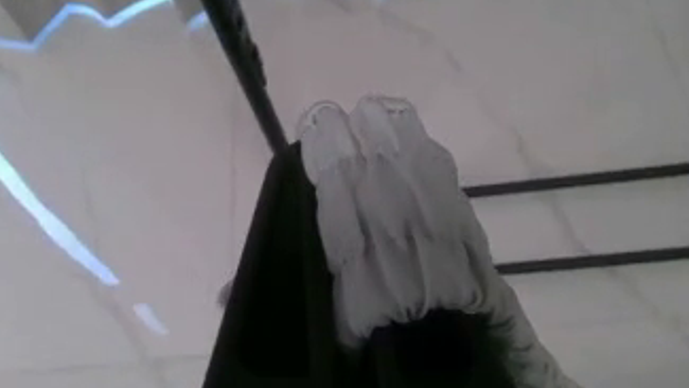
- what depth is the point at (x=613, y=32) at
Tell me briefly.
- 1.34 m.
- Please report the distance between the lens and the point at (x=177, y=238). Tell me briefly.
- Depth: 1.27 m.
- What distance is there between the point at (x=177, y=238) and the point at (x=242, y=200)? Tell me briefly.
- approx 0.14 m
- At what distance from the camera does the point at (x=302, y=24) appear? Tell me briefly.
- Approximately 1.47 m.
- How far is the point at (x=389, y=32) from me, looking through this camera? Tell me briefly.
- The point at (x=389, y=32) sits about 1.42 m away.
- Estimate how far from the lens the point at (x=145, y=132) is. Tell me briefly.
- About 1.39 m.
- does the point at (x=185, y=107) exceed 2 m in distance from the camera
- No
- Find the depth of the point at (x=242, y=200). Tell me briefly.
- 1.27 m or so.
